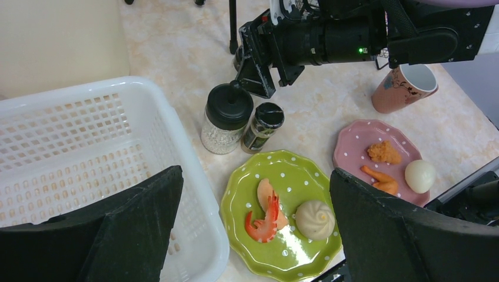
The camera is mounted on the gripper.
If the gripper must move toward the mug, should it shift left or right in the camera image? right
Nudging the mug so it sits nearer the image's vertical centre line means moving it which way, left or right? left
